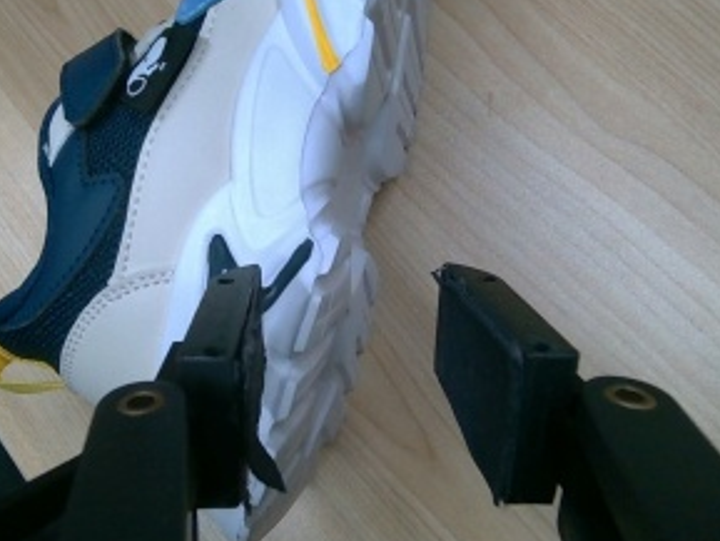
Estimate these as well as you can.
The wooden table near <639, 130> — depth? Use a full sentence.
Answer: Measured from the camera, the wooden table near <639, 130> is 20.1 centimeters away.
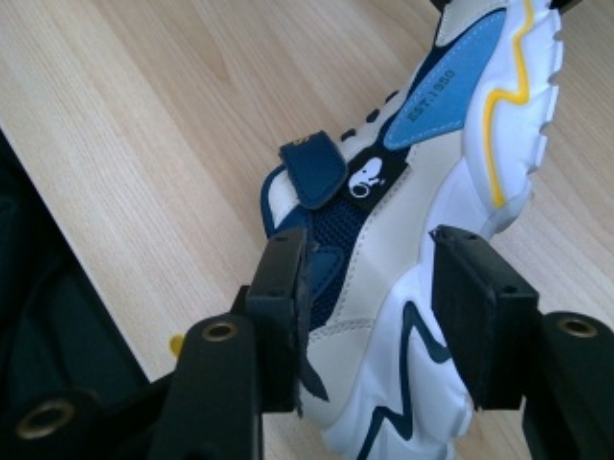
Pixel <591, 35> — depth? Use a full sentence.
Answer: Measured from the camera, pixel <591, 35> is 23.9 centimeters away.
